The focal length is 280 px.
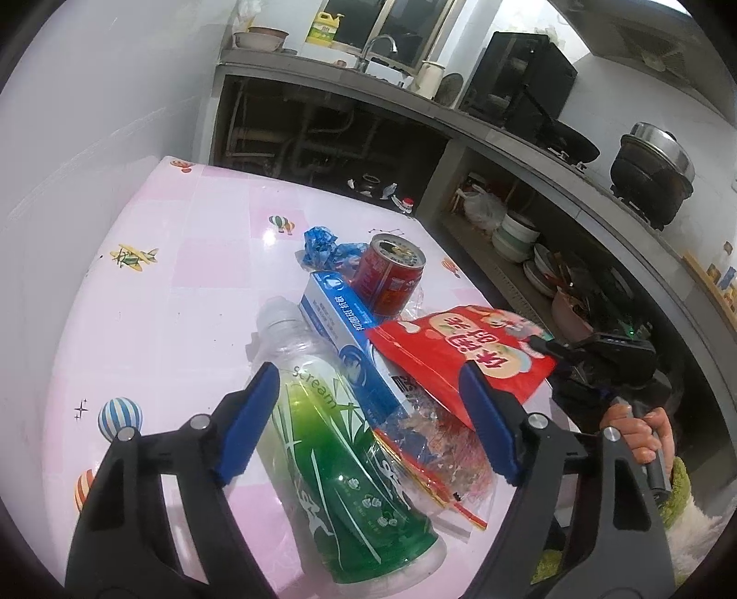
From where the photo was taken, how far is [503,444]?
2.76 inches

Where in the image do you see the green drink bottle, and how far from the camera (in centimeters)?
(332, 442), 14.6 centimeters

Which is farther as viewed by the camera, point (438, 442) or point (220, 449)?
point (438, 442)

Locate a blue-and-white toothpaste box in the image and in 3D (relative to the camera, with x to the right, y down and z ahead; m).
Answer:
(346, 332), at (-0.020, 0.033, 0.238)

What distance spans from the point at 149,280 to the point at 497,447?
32.9 centimetres

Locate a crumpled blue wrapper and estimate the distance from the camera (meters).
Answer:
(327,243), 0.352 meters

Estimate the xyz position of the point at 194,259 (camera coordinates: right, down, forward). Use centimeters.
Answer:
(-20.7, -4.0, 28.7)

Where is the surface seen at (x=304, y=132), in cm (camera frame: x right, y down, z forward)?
(-33.2, -82.5, 125.5)

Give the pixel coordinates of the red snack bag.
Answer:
(465, 355)

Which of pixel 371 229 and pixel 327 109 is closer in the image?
pixel 371 229

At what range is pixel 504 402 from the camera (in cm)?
8.5

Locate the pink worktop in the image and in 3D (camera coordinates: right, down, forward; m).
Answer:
(184, 286), at (-0.197, -0.007, 0.254)

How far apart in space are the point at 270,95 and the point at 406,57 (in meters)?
0.896

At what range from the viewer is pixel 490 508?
185 mm

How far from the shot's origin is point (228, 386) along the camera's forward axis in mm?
201

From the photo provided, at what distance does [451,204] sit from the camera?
1.144m

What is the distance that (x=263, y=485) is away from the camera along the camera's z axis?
153mm

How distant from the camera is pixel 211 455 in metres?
0.060

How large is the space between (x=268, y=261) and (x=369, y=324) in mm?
165

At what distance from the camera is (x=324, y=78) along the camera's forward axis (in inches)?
33.29

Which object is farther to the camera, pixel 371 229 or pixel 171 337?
pixel 371 229

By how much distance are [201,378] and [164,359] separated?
0.040 meters

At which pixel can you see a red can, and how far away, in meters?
[392, 272], 0.266 meters
